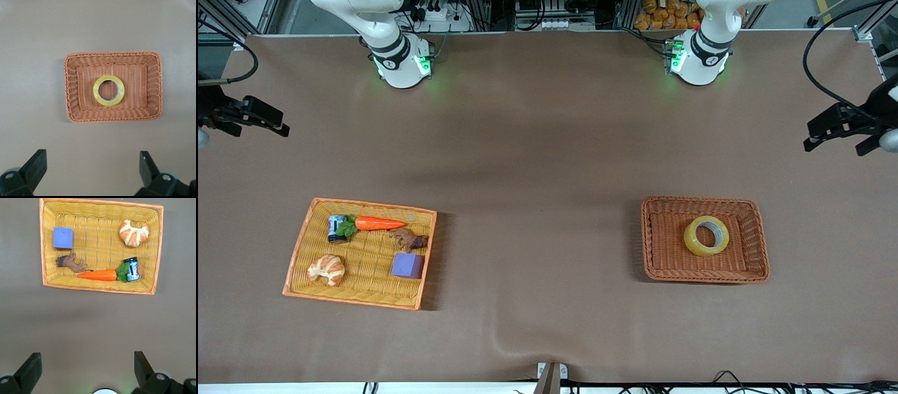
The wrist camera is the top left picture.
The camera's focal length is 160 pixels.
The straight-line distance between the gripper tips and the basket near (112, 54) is 44.4 cm.
